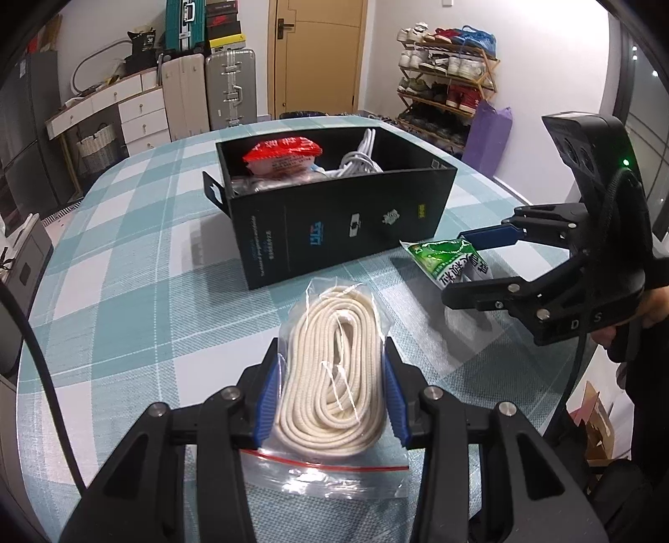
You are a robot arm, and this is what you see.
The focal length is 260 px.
Can you see whether the point at 343,290 or the point at 275,445 is farther from the camera?
Answer:
the point at 343,290
Camera-to-point at 515,298 range?
Answer:
116 mm
When you look at this photo, can you tell me which of the two, the point at 124,321 or the point at 351,326, is positioned farther away from the camera that took it?
Answer:
the point at 124,321
Which has the larger distance to the camera, the point at 297,415 or the point at 131,311?
Answer:
the point at 131,311
Estimate the distance that separates the point at 351,326 and the point at 124,321.
Answer:
167 mm
Checking: how far is the point at 297,415 from the point at 275,445?
Answer:
23 mm
